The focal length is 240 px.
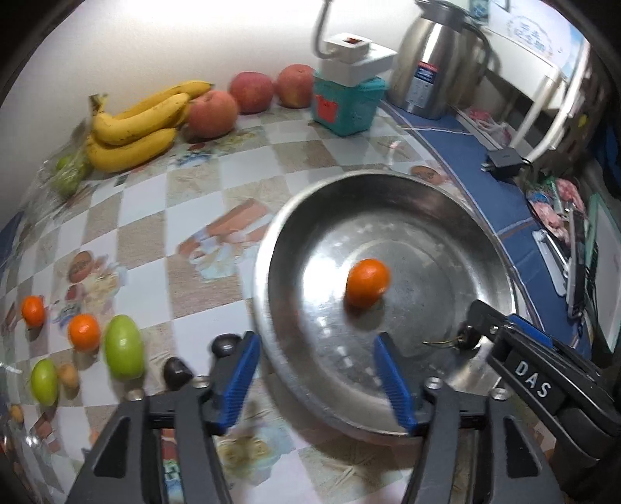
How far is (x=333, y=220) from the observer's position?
8.25 inches

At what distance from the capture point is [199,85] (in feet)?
0.772

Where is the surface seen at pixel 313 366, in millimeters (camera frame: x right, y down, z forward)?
(0, 64, 154)

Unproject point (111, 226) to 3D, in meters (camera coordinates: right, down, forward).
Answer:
(-0.233, -0.054, 0.195)

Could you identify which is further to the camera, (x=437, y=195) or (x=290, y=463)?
(x=437, y=195)

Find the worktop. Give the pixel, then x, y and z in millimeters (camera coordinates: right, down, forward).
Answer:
(193, 216), at (-118, -55, 208)

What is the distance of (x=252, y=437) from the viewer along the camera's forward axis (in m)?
0.137

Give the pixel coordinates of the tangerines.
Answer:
(82, 331)

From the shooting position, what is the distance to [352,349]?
0.559ft

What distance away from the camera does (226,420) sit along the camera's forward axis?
6.3 centimetres

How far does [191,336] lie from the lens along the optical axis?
0.164m

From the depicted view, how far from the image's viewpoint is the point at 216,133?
255mm

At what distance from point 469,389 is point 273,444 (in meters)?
0.158

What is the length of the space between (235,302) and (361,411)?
4.83 inches

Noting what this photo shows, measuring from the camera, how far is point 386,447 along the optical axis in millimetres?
139

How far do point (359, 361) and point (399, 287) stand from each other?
0.073 meters

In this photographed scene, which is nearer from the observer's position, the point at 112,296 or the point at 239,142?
the point at 112,296

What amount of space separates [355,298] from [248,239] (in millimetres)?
105
